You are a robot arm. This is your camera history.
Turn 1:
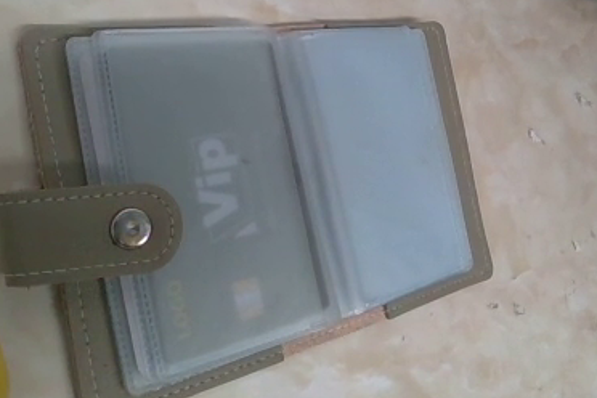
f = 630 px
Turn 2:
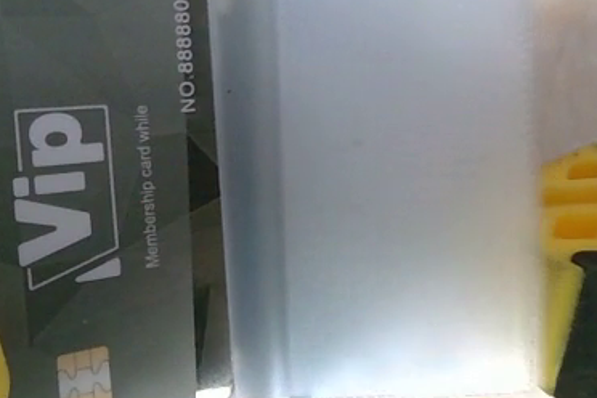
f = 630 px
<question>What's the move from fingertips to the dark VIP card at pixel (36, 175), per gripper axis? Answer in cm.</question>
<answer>4.7 centimetres left; 1.9 centimetres up; 2.2 centimetres forward</answer>
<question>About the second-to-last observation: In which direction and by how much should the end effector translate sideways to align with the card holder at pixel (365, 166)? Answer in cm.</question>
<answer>1.6 centimetres right</answer>
